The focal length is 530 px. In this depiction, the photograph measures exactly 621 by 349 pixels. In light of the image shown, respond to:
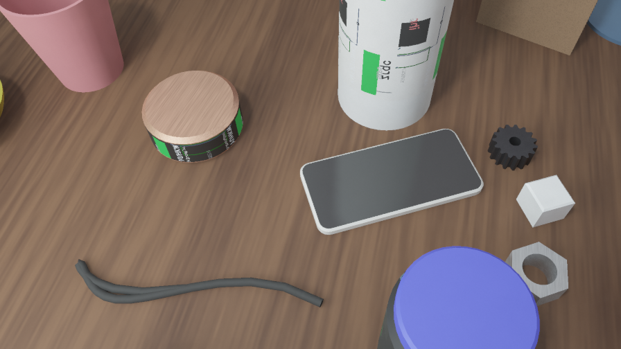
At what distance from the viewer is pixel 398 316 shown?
0.281m

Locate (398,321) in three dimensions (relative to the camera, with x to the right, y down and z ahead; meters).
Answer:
(0.047, 0.078, 0.280)

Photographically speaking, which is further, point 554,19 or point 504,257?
point 554,19

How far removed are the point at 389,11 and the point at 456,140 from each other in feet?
0.471

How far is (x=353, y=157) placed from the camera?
0.457 metres

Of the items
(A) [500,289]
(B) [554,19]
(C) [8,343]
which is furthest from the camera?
(B) [554,19]

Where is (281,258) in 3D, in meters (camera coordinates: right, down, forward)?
(-0.023, 0.066, 0.416)

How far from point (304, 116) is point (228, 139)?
77mm

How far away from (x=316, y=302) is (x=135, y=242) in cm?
15.5

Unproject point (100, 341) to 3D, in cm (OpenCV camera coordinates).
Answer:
(-15.2, 12.1, 38.4)

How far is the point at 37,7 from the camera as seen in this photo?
0.498 m

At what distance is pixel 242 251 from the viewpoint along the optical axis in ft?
1.379

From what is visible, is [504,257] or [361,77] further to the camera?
[361,77]

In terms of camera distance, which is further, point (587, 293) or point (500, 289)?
point (587, 293)

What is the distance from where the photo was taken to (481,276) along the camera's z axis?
29.1 centimetres

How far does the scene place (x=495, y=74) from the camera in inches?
20.36

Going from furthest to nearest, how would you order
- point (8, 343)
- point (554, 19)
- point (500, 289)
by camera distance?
point (554, 19), point (8, 343), point (500, 289)

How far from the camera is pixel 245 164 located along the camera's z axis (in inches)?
18.39

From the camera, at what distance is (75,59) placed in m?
0.479

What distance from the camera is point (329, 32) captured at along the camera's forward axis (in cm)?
55.8

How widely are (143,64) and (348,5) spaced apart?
0.808ft

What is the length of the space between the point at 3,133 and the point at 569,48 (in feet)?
1.795

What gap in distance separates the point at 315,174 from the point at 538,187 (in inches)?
6.99
